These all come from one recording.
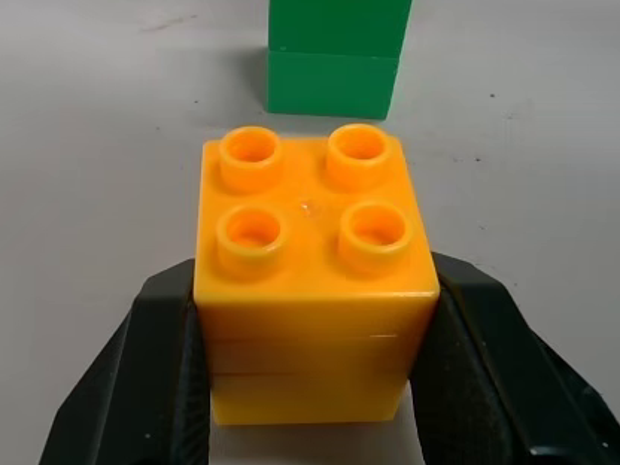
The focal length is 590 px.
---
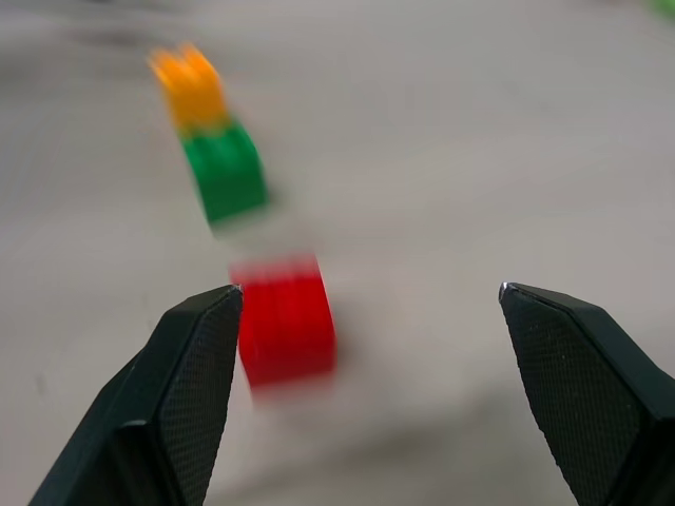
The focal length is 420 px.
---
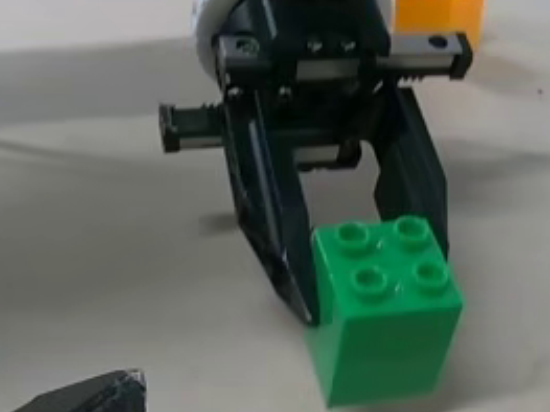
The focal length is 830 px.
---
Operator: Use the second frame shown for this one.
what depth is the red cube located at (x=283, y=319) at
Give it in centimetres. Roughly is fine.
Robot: About 12 centimeters
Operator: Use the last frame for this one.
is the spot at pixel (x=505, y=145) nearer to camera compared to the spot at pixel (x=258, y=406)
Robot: No
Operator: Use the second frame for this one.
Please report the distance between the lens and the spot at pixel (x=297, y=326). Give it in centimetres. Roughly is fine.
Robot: About 12 centimeters
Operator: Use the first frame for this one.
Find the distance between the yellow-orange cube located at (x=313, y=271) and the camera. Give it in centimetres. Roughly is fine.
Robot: About 8 centimeters
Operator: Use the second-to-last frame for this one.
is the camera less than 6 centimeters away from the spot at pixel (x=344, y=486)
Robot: No
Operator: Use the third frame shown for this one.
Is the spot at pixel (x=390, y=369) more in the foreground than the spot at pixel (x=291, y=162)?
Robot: Yes
